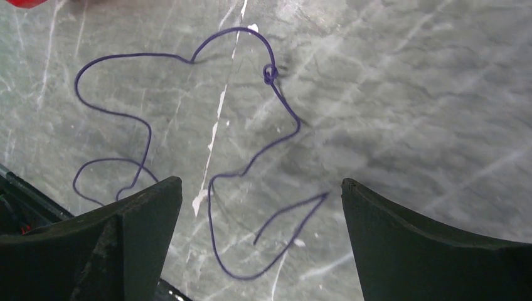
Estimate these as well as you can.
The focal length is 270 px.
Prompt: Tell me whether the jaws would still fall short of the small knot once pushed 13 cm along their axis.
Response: no

